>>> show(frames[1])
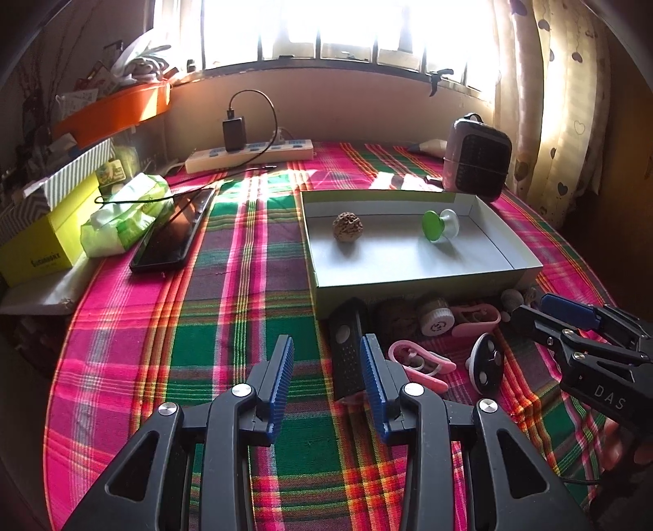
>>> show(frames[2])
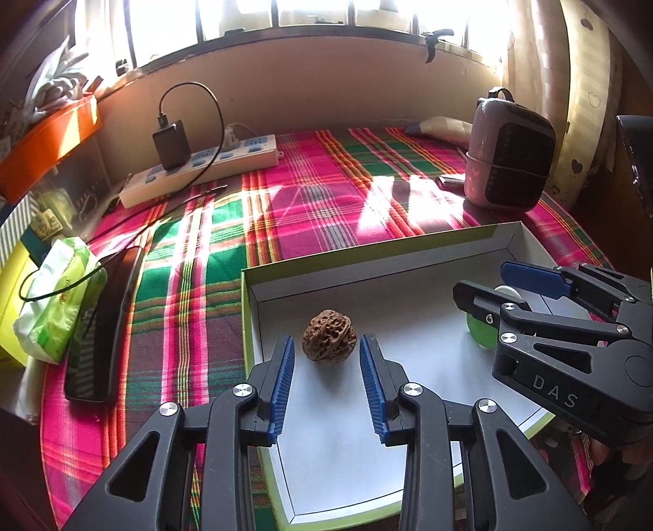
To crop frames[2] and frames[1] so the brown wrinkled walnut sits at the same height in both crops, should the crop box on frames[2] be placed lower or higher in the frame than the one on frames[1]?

Lower.

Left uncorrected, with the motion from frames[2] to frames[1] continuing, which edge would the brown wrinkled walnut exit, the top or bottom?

Top.

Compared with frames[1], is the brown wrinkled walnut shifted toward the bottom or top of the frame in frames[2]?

Bottom.

